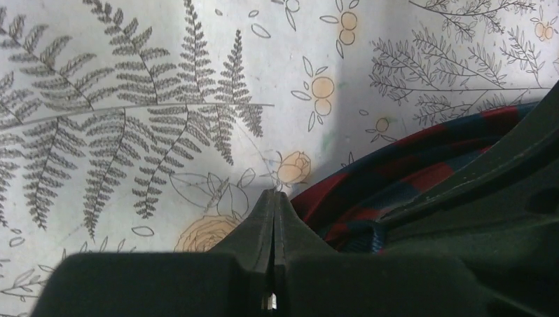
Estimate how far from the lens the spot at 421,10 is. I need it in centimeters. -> 16.8cm.
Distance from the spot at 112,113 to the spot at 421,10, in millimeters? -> 168mm.
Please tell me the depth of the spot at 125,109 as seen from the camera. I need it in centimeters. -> 12.5cm.
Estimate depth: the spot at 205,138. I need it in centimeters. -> 13.8cm.
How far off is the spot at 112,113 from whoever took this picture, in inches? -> 4.9in.
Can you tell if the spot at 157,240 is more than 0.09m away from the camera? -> Yes.
